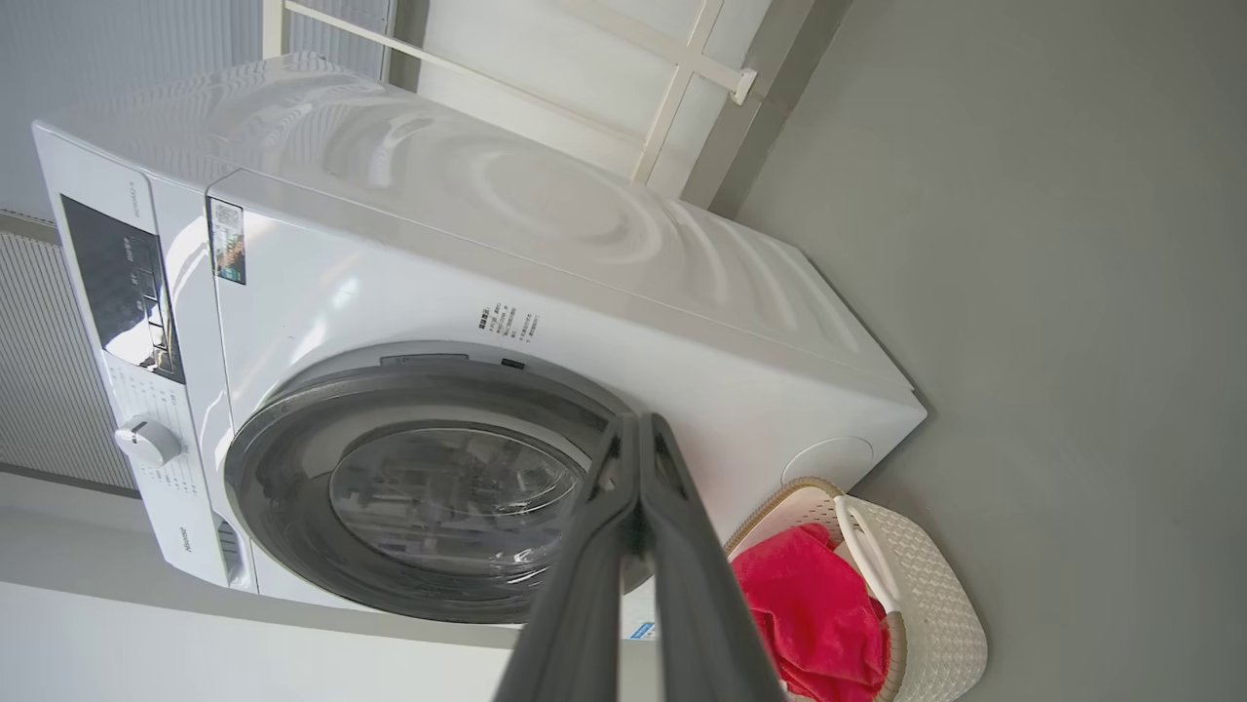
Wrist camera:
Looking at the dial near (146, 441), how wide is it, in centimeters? 5.8 centimeters.
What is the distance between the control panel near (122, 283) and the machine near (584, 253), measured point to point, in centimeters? 40.5 centimeters.
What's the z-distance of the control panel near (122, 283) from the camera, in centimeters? 39.2 centimeters.
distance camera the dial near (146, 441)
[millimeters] 478 millimeters.
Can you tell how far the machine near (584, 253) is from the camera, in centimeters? 50.2 centimeters.
